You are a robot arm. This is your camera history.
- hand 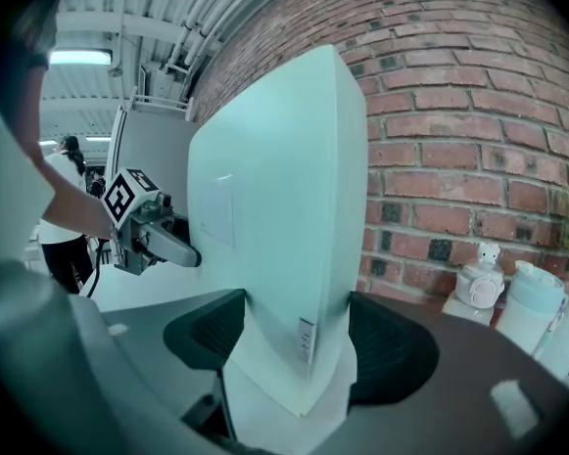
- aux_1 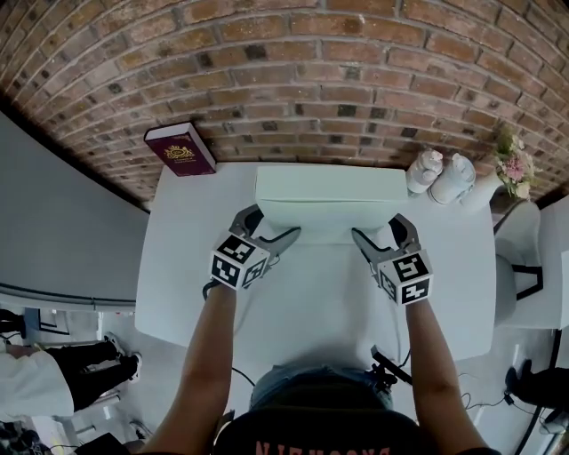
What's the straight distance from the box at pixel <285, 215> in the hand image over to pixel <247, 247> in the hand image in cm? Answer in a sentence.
The distance separating the box at pixel <285, 215> in the hand image and pixel <247, 247> in the hand image is roughly 3.1 cm.
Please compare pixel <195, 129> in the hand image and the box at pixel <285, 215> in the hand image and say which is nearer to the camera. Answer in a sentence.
Looking at pixel <195, 129> in the hand image and the box at pixel <285, 215> in the hand image, the camera sits closer to the box at pixel <285, 215> in the hand image.
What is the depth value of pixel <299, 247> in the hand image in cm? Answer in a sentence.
The distance between the lens and pixel <299, 247> in the hand image is 5.2 cm.
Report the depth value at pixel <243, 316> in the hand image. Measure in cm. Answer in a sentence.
Pixel <243, 316> in the hand image sits 7.4 cm from the camera.
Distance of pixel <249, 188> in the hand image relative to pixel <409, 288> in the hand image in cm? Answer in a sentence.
In the real scene, pixel <409, 288> in the hand image and pixel <249, 188> in the hand image are separated by 33.6 cm, point to point.
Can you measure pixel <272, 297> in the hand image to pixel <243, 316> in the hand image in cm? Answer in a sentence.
The distance from pixel <272, 297> in the hand image to pixel <243, 316> in the hand image is 2.5 cm.
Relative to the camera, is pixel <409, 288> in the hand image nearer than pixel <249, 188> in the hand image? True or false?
false
